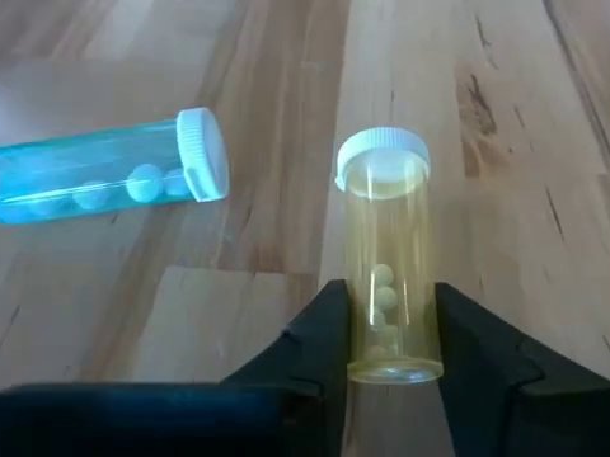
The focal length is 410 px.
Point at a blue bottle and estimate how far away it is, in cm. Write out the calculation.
Position in the image: (95, 172)
Edge pixels: (93, 132), (103, 212)
Apparent size = sqrt((103 - 93)**2 + (212 - 132)**2) = 81 px
Real size ~ 2.2 cm
Depth = focal length * real size / apparent size = 410 * 2.2 / 81 = 11.1 cm
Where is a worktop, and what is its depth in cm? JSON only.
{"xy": [561, 292], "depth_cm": 10.8}
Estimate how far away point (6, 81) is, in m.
0.14
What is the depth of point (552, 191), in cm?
12.4
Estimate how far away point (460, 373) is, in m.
0.08
